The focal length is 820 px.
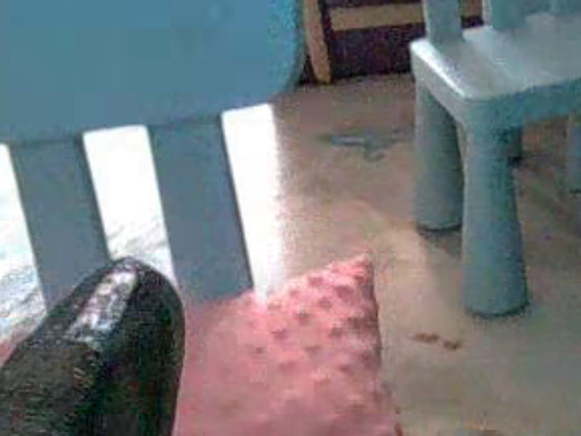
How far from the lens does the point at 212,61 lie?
0.484 metres

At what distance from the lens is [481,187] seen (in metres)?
0.993

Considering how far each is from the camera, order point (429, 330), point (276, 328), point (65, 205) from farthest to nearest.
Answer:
point (429, 330)
point (65, 205)
point (276, 328)

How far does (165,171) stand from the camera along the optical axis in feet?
1.685

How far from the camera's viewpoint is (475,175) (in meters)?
0.992

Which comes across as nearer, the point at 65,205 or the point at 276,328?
the point at 276,328

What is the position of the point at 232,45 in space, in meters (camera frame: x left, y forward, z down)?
(0.034, 0.479, -0.099)

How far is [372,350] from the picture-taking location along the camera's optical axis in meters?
0.419

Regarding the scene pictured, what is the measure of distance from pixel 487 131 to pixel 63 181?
0.575m

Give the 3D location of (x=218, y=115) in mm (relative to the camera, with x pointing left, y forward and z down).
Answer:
(44, 500, -60)

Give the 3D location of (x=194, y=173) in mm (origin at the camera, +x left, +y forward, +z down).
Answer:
(60, 510, -25)

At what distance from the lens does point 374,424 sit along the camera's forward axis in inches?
14.32

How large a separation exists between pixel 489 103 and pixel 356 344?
59.5 centimetres

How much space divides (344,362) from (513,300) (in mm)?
697

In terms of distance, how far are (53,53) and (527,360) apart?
68.6cm

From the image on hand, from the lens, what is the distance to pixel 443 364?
98.6 centimetres

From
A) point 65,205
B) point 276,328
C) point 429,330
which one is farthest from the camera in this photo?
point 429,330

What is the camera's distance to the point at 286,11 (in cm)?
46.8

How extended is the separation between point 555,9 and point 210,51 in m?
0.847

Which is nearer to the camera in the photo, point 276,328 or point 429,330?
point 276,328

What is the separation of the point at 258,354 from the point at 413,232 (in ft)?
3.006

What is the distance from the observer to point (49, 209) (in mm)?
537
